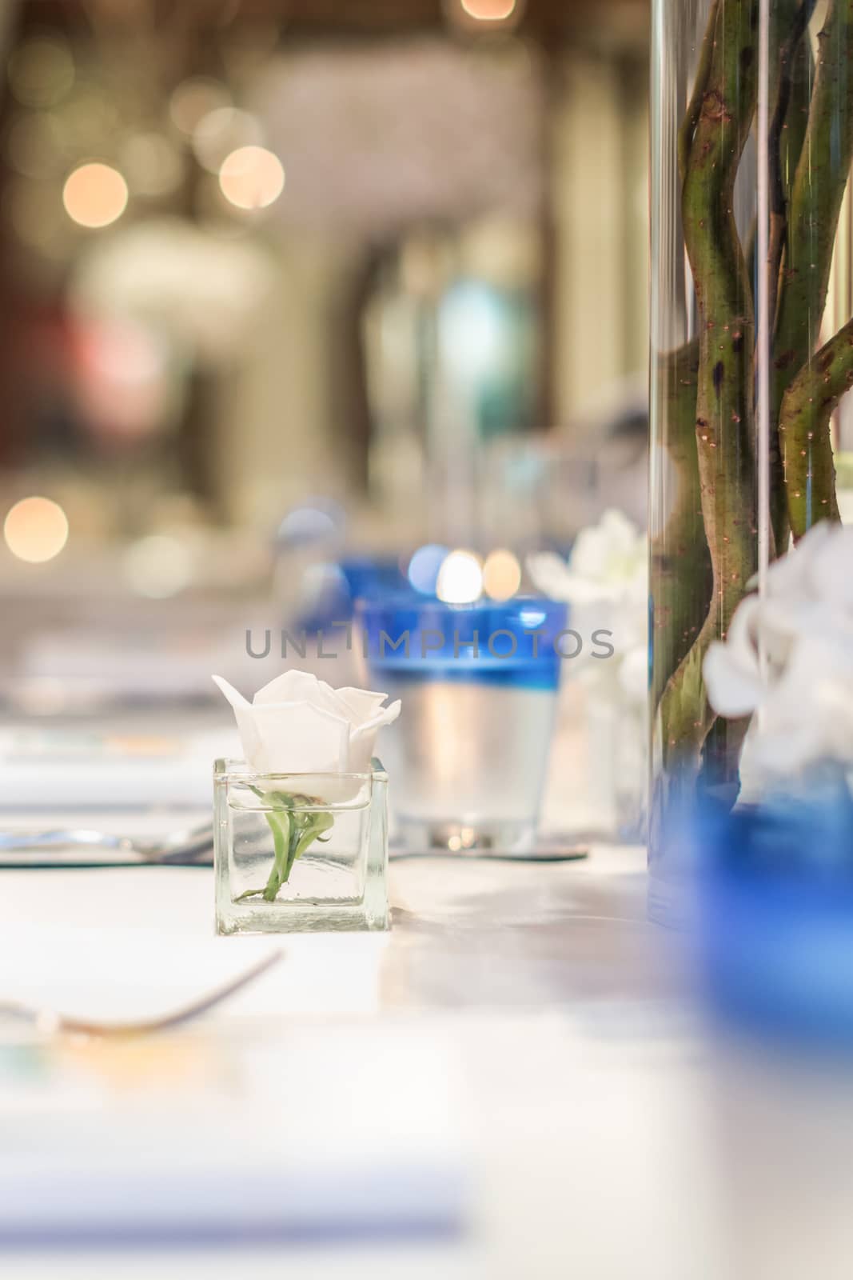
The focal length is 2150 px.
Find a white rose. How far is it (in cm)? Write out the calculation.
Pixel: (308, 725)
Edge pixels: (237, 721), (392, 722)
Apparent size = sqrt((392 - 237)^2 + (722 - 721)^2) = 155 px
Physical size ≈ 5.3 cm
Distance = focal length * physical size / apparent size = 2150 * 5.3 / 155 = 73.5 cm
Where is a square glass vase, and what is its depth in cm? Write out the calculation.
Pixel: (300, 850)
Edge pixels: (213, 836), (386, 864)
Apparent size = sqrt((386 - 213)^2 + (864 - 836)^2) = 175 px
Physical size ≈ 6.0 cm
Distance = focal length * physical size / apparent size = 2150 * 6.0 / 175 = 73.7 cm
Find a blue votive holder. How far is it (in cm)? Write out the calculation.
Pixel: (466, 714)
Edge pixels: (458, 607), (476, 850)
Apparent size = sqrt((476 - 458)^2 + (850 - 607)^2) = 244 px
Physical size ≈ 10.0 cm
Distance = focal length * physical size / apparent size = 2150 * 10.0 / 244 = 88.1 cm
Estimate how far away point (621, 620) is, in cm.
93.6
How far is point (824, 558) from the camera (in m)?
0.649
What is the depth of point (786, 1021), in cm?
65.2
